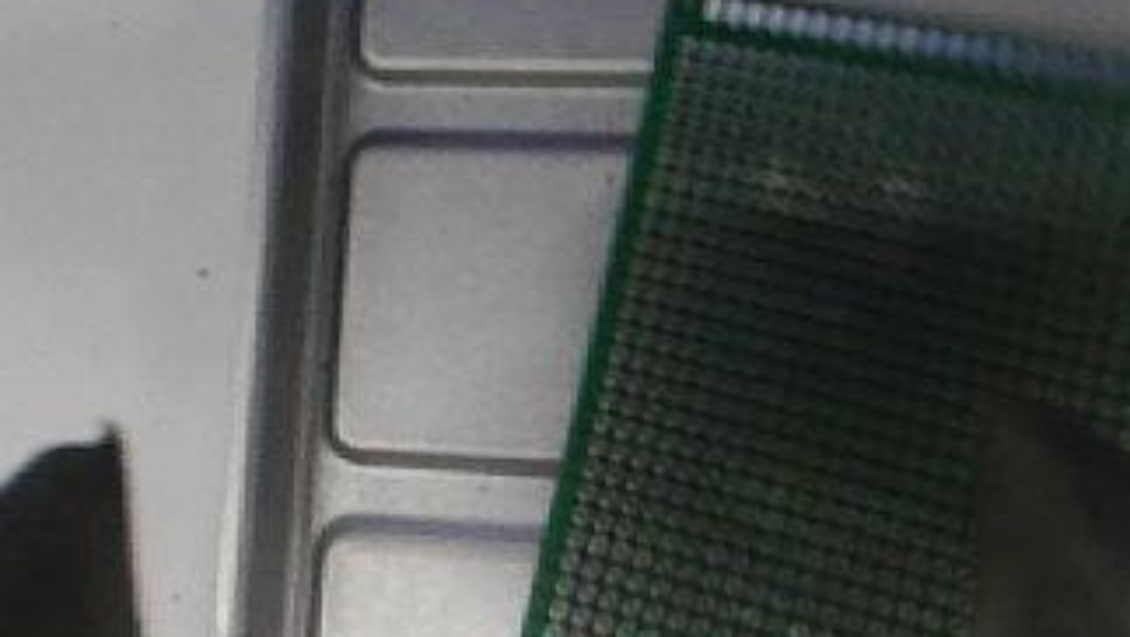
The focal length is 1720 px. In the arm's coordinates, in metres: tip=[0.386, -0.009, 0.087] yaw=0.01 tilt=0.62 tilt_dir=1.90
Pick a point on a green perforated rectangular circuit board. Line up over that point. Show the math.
Green perforated rectangular circuit board: pixel (883, 386)
Going straight down, the gripper lands at: (717, 526)
Error right in the image ≈ 0.018 m
Error up in the image ≈ 0.015 m
Image right, in the arm's axes = (cos(yaw), sin(yaw)) = (cos(0.01), sin(0.01)) = (1.000, 0.010)
Image up, in the arm's axes = (-sin(yaw), cos(yaw)) = (-0.010, 1.000)
Move = error right × image right + error up × image up = 0.018 × (1.000, 0.010) + 0.015 × (-0.010, 1.000) = (0.018, 0.015) m
New position = tip + move = (0.386, -0.009) + (0.018, 0.015) = (0.404, 0.006) m
Length of the move = √(0.018² + 0.015²) = 0.023 m
Lined up already (within 0.02 m)? 0.023 ≥ 0.02, so no
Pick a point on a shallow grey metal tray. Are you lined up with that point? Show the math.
Shallow grey metal tray: pixel (330, 334)
Going straight down, the gripper lands at: (717, 526)
Error right in the image ≈ -0.046 m
Error up in the image ≈ 0.022 m
Image right, in the arm's axes = (cos(yaw), sin(yaw)) = (cos(0.01), sin(0.01)) = (1.000, 0.010)
Image up, in the arm's axes = (-sin(yaw), cos(yaw)) = (-0.010, 1.000)
Move = error right × image right + error up × image up = -0.046 × (1.000, 0.010) + 0.022 × (-0.010, 1.000) = (-0.046, 0.022) m
New position = tip + move = (0.386, -0.009) + (-0.046, 0.022) = (0.340, 0.013) m
Length of the move = √((-0.046)² + 0.022²) = 0.051 m
Lined up (within 0.02 m)? 0.051 ≥ 0.02, so no
